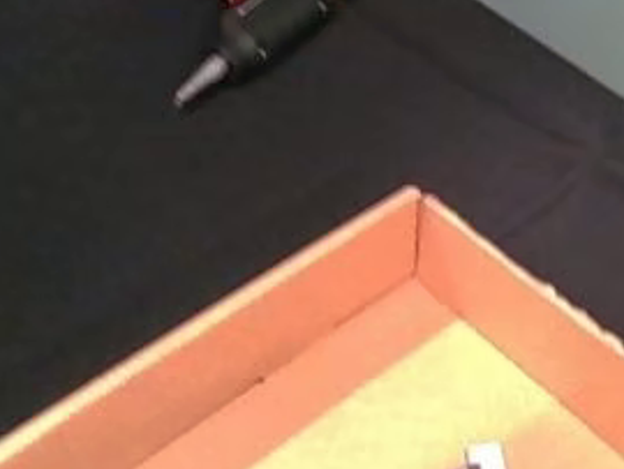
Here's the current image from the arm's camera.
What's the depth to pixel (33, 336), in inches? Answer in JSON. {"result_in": 12.1}
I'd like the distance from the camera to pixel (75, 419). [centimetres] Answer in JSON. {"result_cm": 24.4}
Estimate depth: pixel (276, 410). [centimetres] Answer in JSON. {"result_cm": 28.5}
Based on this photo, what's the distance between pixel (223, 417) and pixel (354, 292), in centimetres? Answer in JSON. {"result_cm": 5.6}
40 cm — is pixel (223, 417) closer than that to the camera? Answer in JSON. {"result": true}
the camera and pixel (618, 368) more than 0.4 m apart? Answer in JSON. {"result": false}
